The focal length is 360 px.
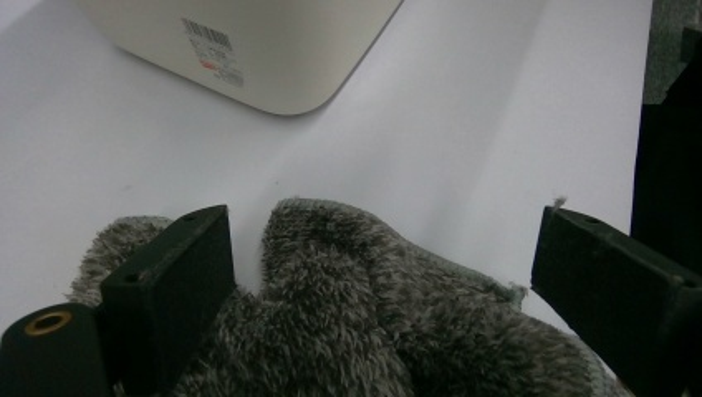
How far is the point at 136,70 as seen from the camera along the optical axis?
23.4 centimetres

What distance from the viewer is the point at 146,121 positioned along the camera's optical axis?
216mm

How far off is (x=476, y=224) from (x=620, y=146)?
0.344 feet

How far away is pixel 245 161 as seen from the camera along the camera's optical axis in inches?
8.00

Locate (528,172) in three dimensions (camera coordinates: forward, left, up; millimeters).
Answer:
(199, -100, 14)

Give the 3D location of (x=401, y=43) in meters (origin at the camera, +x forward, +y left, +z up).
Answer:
(0.244, -0.035, 0.105)

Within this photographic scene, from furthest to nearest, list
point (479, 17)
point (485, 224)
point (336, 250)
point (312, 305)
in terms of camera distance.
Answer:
point (479, 17) > point (485, 224) > point (336, 250) > point (312, 305)

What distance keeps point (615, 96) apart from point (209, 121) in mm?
253

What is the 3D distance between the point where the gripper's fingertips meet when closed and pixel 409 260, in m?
0.048

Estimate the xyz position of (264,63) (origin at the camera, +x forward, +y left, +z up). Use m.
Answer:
(0.169, 0.040, 0.064)

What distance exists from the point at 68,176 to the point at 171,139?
0.192ft

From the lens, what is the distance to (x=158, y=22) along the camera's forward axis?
0.586 feet

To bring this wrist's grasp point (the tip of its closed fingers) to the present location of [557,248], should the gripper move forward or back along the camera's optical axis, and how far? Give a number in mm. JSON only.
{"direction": "back", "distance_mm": 23}

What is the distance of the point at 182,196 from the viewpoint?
194 millimetres

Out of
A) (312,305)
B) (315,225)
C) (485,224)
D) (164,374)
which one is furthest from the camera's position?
(485,224)

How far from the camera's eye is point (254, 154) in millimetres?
205

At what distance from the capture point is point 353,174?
0.199 metres

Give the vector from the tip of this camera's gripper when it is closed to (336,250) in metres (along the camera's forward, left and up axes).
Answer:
(0.020, 0.015, -0.013)

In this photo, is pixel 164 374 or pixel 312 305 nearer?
pixel 164 374

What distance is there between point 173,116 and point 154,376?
189 mm

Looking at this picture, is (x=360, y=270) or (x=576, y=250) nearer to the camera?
(x=576, y=250)

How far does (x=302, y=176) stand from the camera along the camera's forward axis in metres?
0.199

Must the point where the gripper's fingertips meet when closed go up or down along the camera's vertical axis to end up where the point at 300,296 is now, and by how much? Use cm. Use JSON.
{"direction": "down", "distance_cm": 2.5}

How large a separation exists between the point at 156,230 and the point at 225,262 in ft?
0.200

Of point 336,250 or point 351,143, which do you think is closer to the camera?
point 336,250

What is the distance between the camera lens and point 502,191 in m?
0.195

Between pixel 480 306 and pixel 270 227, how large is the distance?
10.0 centimetres
